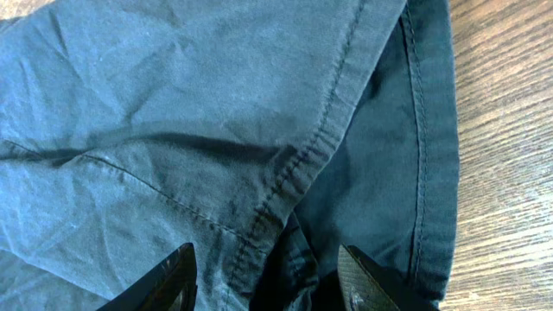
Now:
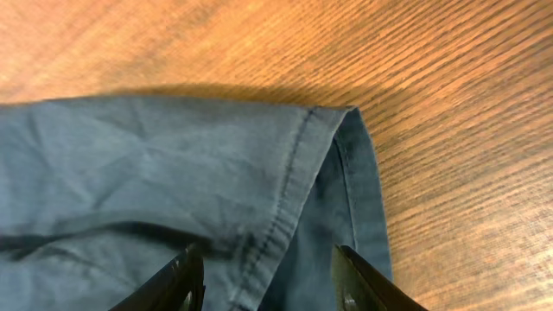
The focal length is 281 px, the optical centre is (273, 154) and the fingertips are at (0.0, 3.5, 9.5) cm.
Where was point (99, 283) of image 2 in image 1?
[132, 188]
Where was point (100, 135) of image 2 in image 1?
[127, 29]
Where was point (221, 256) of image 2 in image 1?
[255, 160]
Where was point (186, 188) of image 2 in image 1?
[221, 95]
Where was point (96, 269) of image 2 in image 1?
[129, 174]
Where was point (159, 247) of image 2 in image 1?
[190, 152]
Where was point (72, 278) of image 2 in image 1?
[108, 183]
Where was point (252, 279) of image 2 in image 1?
[287, 183]
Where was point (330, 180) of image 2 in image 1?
[390, 72]
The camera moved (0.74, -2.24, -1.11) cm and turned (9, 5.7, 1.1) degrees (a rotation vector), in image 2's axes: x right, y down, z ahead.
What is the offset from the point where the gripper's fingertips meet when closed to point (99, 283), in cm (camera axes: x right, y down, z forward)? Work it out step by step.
Match in image 1: (132, 188)
Lens distortion: small
Without the rotation = (132, 188) rotated by (-9, -5.7, -1.1) degrees = (90, 241)
Disparity in y = 241 − 283 = -42 px
Pixels from centre = 241 − 154 = 87 px
Depth = (focal length × move down − pixels from centre × move ahead) / disparity = (281 × (-2.24) − 87 × (-1.11)) / (-42) = (-629.44 − (-96.57)) / (-42) = -532.87 / (-42) = 12.7 cm
Right of the camera ≈ -8.0 cm
Down from the camera ≈ 5.9 cm
From the fingertips = (right, down, depth) − fingertips = (-8.0, 5.9, 12.7) − (0.0, 3.5, 9.5) = (-8.0, 2.4, 3.2) cm
Would the fingertips close on that exact spot? no
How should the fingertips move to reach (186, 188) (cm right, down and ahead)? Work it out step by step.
Match in image 1: (221, 95)
Lens distortion: small
Without the rotation = (221, 95) rotated by (-9, -5.7, -1.1) degrees = (192, 140)
Disparity in y = 140 − 188 = -48 px
Pixels from centre = 140 − 154 = -14 px
Depth = (focal length × move down − pixels from centre × move ahead) / disparity = (281 × (-2.24) − (-14) × (-1.11)) / (-48) = (-629.44 − 15.54) / (-48) = -644.98 / (-48) = 13.4 cm
Right of the camera = (x − centre x) × depth / focal length = (186 − 273) × 13.4 / 281 = -4.1 cm
Down from the camera = (y − centre y) × depth / focal length = (188 − 154) × 13.4 / 281 = 1.6 cm
From the fingertips = (right, down, depth) − fingertips = (-4.1, 1.6, 13.4) − (0.0, 3.5, 9.5) = (-4.1, -1.9, 3.9) cm
Would the fingertips close on that exact spot? no
